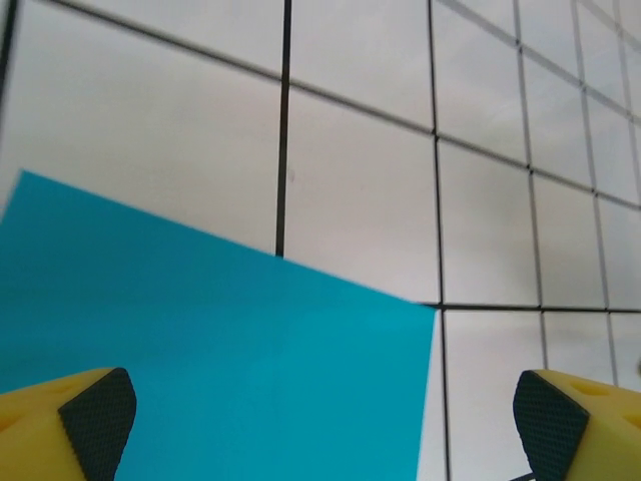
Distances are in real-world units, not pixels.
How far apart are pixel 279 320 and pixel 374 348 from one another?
52 mm

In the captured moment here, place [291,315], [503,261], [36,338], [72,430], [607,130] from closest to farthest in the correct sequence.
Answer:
[72,430] → [36,338] → [291,315] → [503,261] → [607,130]

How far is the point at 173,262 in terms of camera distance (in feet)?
0.474

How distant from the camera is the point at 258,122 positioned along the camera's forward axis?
17.1 cm

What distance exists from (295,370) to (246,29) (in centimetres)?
14.9

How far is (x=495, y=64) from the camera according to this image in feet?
0.922

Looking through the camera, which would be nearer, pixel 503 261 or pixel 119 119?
pixel 119 119

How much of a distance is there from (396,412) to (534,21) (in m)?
0.326

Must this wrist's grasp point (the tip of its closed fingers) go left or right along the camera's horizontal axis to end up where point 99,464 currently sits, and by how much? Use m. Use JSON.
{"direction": "left", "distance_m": 0.047}

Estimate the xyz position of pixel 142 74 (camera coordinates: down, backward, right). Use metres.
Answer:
(-0.063, -0.148, -0.066)

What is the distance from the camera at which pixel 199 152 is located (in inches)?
6.11

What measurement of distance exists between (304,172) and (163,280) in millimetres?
77

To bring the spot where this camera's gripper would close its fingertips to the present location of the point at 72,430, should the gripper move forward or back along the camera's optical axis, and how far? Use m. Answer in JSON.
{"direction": "back", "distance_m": 0.021}

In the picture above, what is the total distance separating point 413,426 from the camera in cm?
19.4

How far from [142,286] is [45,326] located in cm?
3.0

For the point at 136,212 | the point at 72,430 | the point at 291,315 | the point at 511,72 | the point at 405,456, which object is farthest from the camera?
the point at 511,72

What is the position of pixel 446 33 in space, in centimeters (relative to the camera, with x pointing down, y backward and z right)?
(-13.5, -25.4, 8.2)

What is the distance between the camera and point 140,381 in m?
0.133

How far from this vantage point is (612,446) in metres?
0.064

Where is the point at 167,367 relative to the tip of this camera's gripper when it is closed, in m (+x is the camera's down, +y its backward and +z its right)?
(0.009, -0.044, -0.054)

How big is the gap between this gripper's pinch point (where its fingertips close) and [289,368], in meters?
0.073

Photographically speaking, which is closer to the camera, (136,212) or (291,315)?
(136,212)

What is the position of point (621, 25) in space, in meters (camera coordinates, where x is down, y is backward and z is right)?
(-0.237, -0.429, 0.330)

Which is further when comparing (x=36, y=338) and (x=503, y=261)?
(x=503, y=261)

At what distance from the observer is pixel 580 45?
0.365 meters

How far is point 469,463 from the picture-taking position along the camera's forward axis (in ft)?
0.692

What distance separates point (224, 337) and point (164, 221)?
0.159 ft
